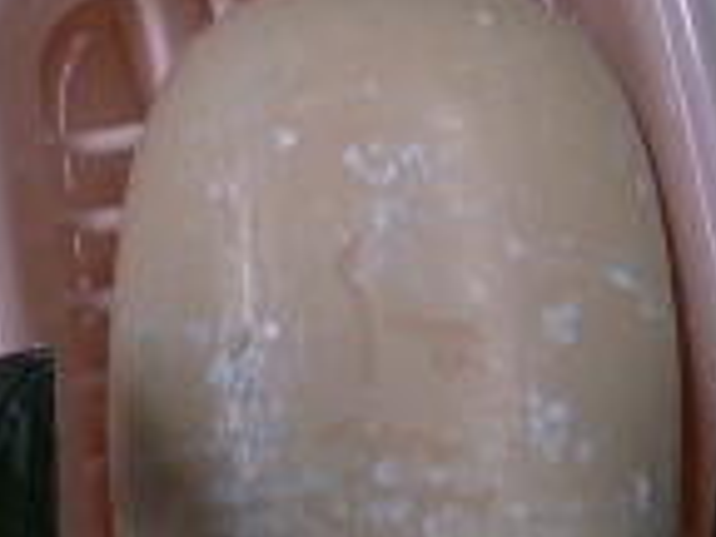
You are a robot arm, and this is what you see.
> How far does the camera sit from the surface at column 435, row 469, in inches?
4.0
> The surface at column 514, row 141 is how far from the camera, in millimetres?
108
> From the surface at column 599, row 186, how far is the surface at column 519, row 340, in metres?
0.018
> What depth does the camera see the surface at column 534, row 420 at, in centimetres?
10.3
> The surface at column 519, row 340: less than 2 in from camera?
no
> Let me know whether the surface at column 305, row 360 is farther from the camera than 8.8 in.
no
